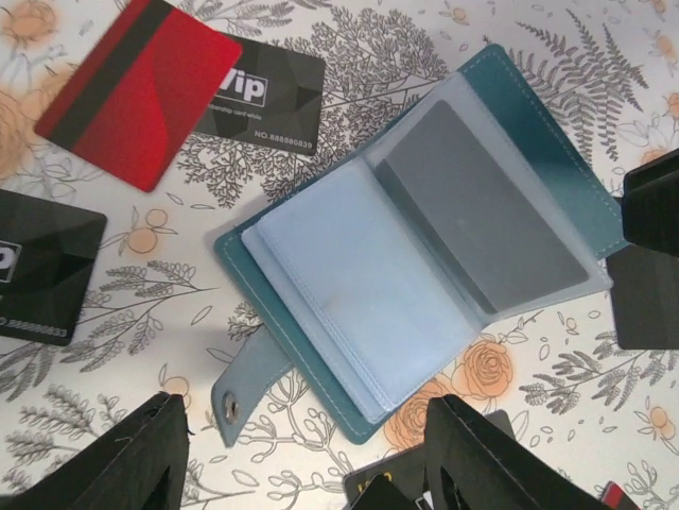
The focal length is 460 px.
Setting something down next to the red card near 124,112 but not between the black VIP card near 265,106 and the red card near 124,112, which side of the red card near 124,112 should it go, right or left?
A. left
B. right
A
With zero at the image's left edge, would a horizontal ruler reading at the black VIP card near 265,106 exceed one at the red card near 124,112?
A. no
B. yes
B
